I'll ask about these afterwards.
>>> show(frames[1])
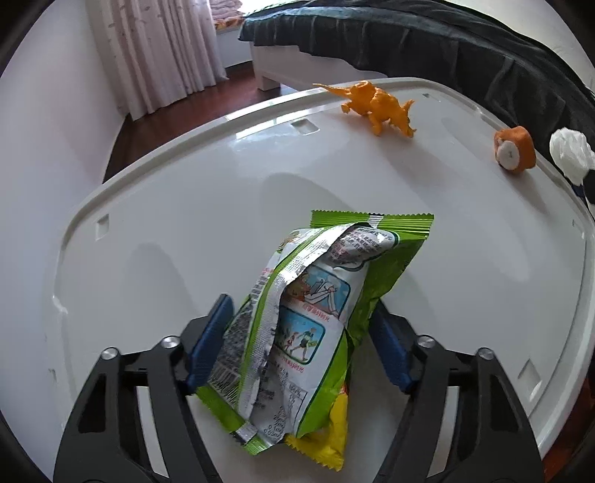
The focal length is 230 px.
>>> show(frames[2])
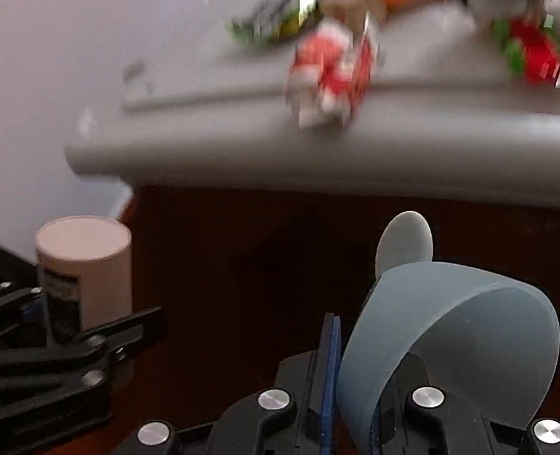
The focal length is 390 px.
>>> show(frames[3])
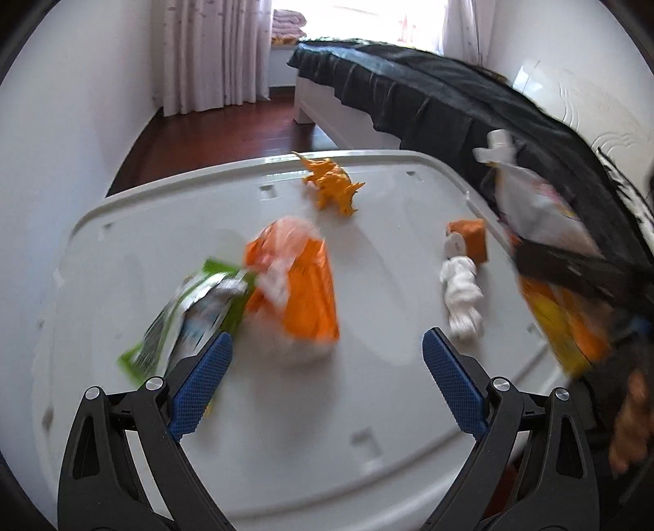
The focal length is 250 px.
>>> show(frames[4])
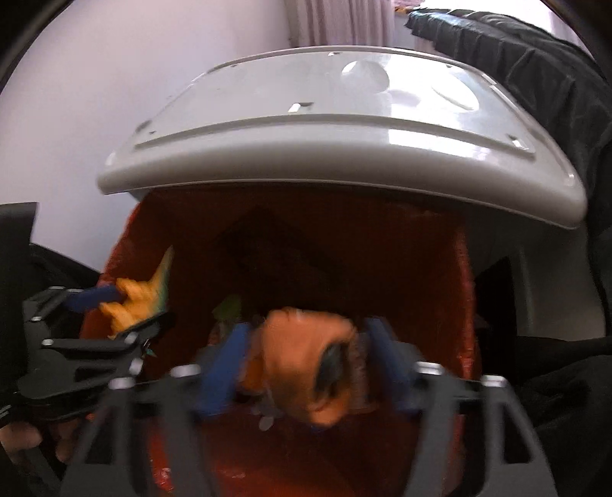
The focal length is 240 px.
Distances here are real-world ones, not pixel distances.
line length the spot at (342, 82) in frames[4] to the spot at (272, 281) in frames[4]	31.4 centimeters.
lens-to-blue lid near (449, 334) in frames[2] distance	12.8 centimeters.
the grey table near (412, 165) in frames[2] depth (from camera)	18.0 centimeters.
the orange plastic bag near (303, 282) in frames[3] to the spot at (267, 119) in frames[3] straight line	158.8 centimeters.
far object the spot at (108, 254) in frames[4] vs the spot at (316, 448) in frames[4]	The spot at (108, 254) in frames[4].
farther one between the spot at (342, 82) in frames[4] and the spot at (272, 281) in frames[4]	The spot at (272, 281) in frames[4].
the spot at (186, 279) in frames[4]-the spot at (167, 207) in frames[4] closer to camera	The spot at (167, 207) in frames[4].
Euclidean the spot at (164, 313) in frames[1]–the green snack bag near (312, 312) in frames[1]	9.7 centimeters.
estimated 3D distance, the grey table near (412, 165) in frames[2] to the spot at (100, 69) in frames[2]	68.6 centimeters.
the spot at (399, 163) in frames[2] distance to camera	18.3 centimeters.
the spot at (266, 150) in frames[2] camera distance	22.3 centimeters.
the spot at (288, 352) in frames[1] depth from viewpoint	7.5 centimeters.
